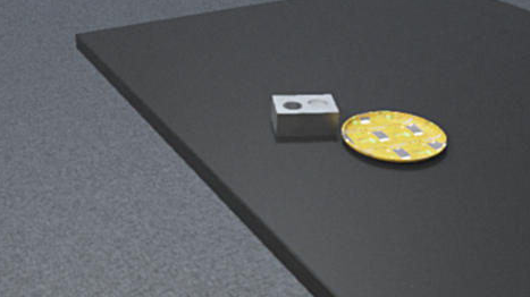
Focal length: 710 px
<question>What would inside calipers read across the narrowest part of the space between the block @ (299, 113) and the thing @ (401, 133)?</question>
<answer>7 millimeters</answer>
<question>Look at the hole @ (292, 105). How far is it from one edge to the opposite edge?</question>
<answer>27 millimeters</answer>
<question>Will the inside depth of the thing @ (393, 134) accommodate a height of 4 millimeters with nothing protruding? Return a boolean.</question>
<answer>True</answer>
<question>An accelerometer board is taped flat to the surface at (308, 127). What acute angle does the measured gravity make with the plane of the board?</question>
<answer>0 degrees</answer>
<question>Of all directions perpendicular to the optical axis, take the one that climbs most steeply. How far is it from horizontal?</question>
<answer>61 degrees</answer>
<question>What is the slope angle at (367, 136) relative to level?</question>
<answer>0 degrees</answer>
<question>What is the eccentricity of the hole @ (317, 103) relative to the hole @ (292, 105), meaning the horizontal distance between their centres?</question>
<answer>36 millimeters</answer>
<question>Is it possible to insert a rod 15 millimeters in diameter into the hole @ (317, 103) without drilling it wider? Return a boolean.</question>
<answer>True</answer>
